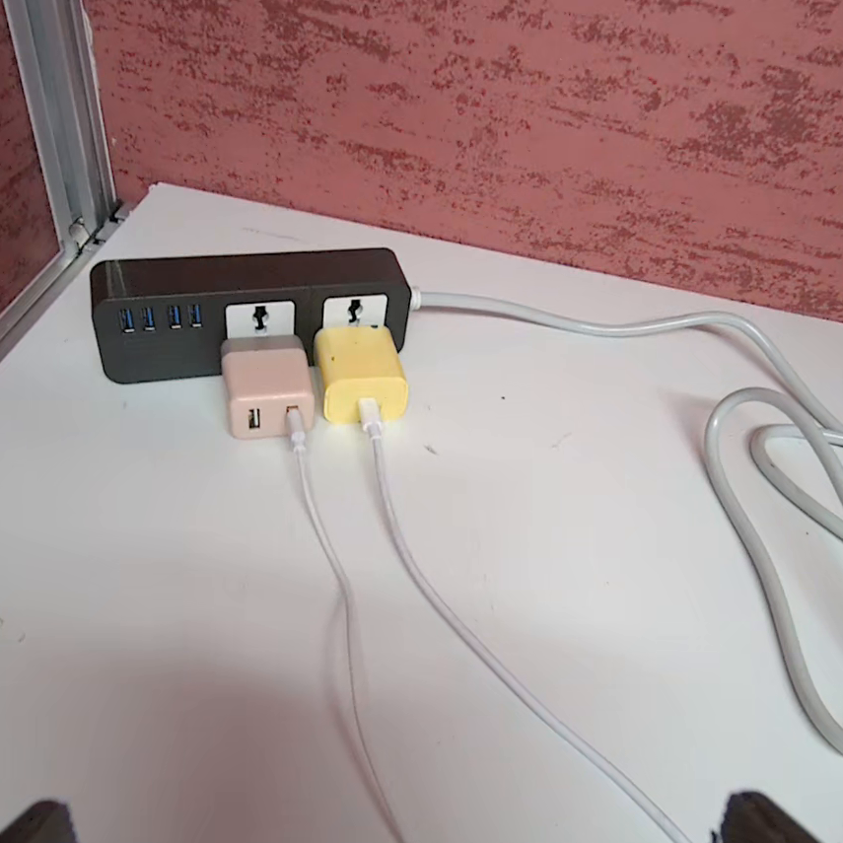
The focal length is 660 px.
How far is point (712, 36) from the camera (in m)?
0.373
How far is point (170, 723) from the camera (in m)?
0.230
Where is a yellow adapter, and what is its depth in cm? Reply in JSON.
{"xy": [361, 371], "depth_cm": 32.9}
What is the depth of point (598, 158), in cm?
42.5
